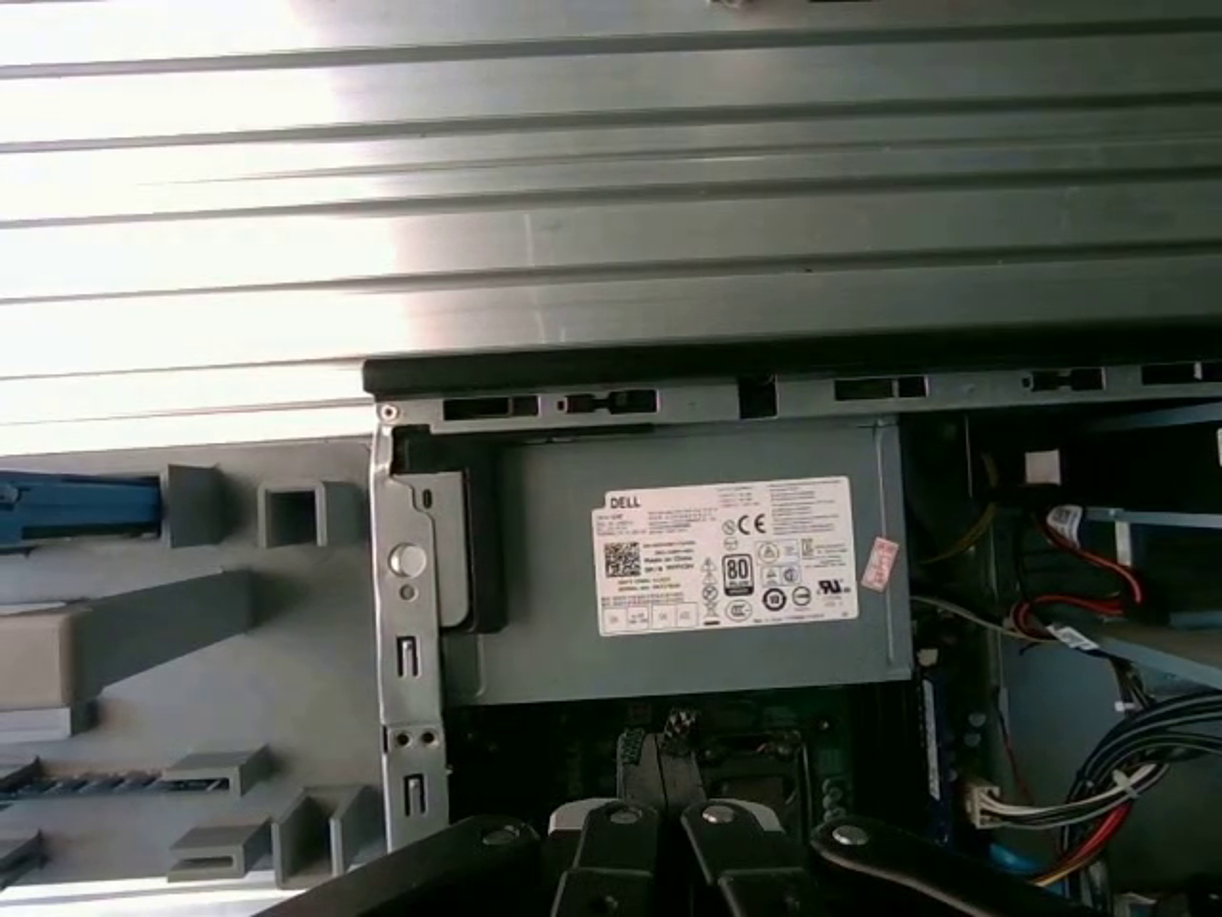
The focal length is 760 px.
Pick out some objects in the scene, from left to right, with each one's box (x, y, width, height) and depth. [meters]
1. white cable connector: [964, 778, 37, 51]; 0.340 m
2. red wire: [1010, 594, 113, 44]; 0.336 m
3. black cable bundle: [1048, 692, 174, 185]; 0.309 m
4. red wire: [1067, 802, 65, 62]; 0.312 m

